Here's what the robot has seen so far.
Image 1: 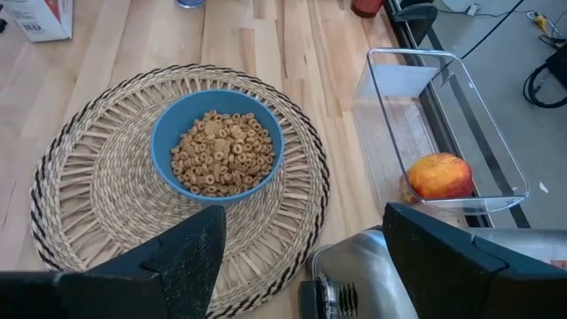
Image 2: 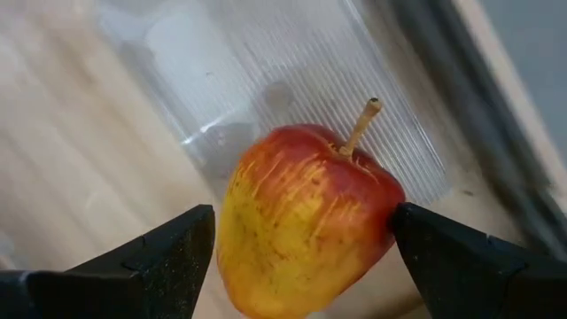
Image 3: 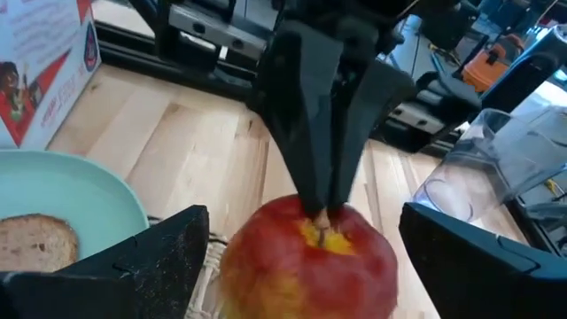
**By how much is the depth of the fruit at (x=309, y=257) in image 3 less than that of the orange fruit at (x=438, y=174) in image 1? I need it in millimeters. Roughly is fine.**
259 mm

